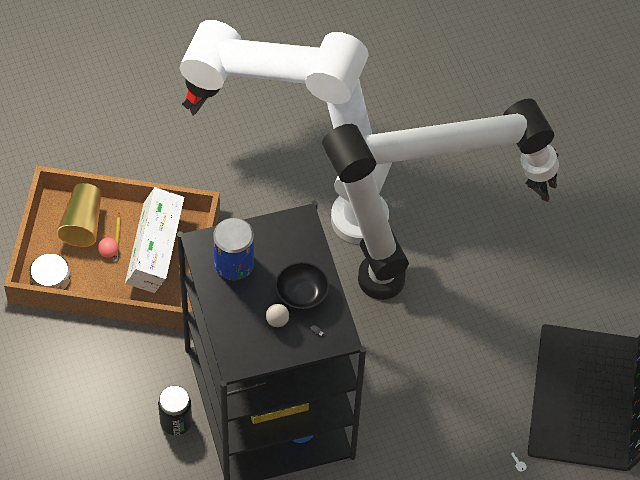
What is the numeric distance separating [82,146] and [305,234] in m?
0.846

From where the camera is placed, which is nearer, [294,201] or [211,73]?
[211,73]

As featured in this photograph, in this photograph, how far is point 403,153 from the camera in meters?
3.832

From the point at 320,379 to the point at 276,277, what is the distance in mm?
222

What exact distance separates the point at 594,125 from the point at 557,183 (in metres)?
0.180

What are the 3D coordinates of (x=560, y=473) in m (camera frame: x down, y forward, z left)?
(0.473, 4.077, -0.487)

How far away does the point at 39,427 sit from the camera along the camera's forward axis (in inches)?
161.42

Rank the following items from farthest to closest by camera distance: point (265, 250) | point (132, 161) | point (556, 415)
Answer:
1. point (132, 161)
2. point (556, 415)
3. point (265, 250)

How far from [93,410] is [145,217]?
42.4 cm

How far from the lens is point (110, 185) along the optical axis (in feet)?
14.205

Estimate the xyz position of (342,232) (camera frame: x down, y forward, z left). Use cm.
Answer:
(-1.6, 431.5, -4.8)

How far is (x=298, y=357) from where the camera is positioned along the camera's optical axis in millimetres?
3659

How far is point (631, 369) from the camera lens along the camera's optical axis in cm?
418.7

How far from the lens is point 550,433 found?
13.479ft

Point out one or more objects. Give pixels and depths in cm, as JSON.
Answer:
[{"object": "bowl", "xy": [302, 285], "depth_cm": 373.0}, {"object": "ball", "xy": [108, 247], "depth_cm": 426.4}]

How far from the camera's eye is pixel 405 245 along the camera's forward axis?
4.338 metres

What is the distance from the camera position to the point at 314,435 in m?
4.094

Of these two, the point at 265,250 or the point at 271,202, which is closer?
the point at 265,250
